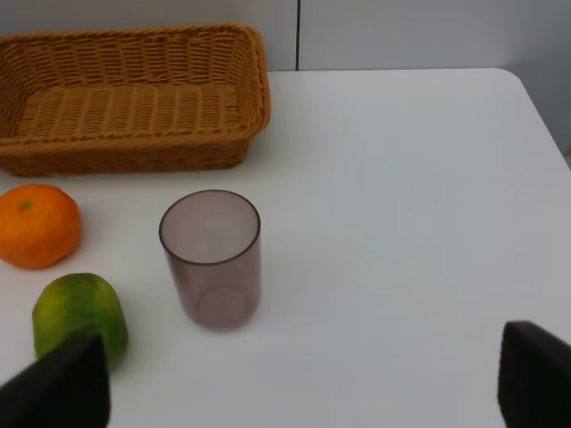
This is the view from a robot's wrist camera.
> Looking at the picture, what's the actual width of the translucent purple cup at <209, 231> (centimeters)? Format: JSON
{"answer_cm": 6.7}
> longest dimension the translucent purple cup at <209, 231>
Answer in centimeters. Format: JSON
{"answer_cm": 10.6}
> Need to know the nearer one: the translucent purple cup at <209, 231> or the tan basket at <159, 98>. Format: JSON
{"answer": "translucent purple cup"}
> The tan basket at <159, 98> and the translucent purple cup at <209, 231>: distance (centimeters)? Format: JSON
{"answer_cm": 29.7}
